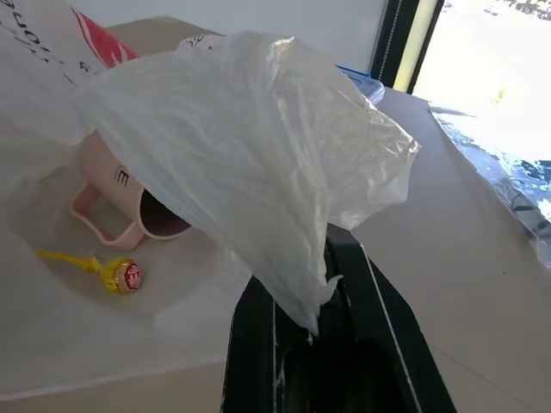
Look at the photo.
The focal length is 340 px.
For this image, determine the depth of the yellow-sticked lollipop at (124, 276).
About 23 cm

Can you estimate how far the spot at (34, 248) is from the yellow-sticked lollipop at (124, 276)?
About 8 cm

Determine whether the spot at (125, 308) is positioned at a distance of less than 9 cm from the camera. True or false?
False

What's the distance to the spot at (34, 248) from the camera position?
About 25 cm

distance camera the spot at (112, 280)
About 23 cm

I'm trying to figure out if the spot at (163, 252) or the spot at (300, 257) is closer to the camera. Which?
The spot at (300, 257)

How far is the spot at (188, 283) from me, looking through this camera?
About 25 cm

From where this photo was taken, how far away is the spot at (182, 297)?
About 24 cm

